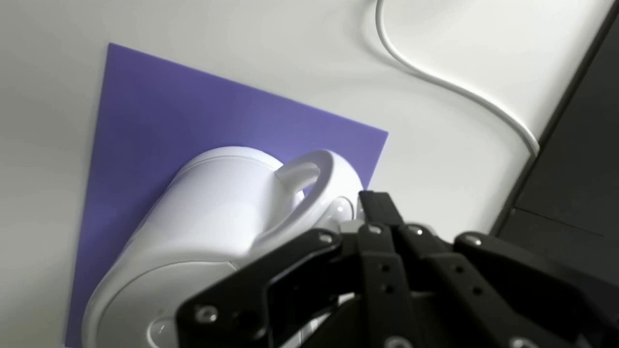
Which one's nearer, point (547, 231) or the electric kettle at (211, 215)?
the electric kettle at (211, 215)

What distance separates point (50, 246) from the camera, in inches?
approximately 13.8 inches

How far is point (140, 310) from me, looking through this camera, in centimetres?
approximately 17.2 centimetres

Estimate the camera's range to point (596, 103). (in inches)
approximately 13.4 inches

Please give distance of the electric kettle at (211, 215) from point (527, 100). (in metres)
approximately 0.317 metres

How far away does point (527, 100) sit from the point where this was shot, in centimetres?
approximately 34.4 centimetres

